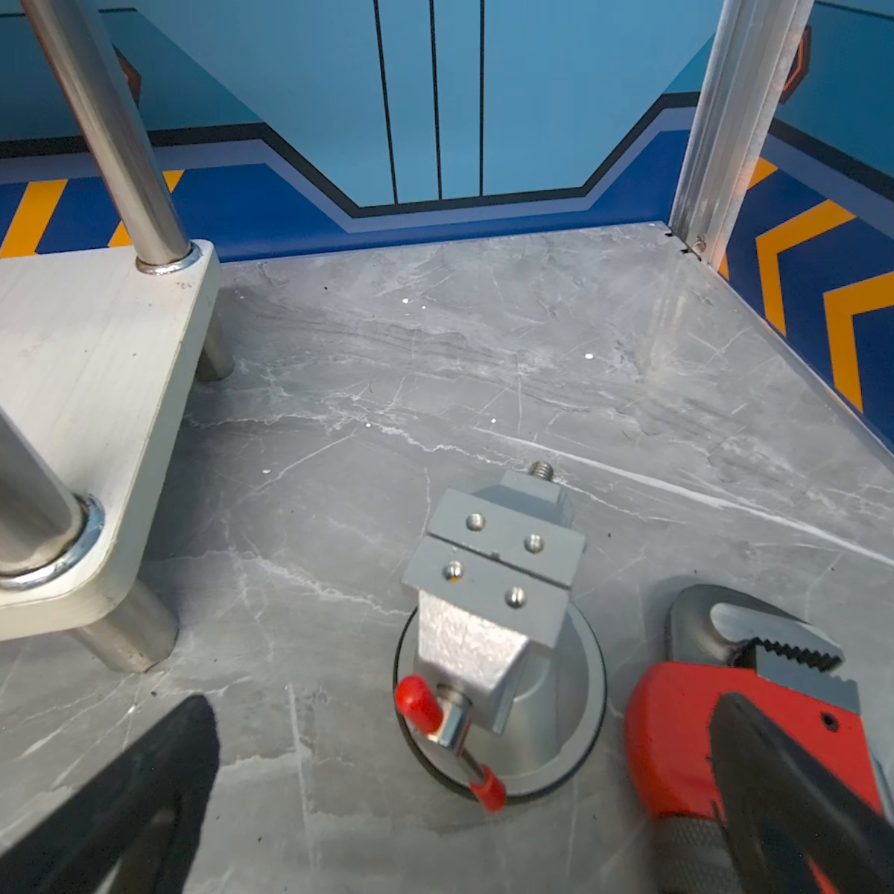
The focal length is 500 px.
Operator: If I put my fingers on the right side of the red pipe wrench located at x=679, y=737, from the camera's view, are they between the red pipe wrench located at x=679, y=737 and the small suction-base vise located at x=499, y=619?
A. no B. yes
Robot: A
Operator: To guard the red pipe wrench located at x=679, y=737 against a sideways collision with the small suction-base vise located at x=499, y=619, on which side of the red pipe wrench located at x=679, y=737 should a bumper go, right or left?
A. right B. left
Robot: B
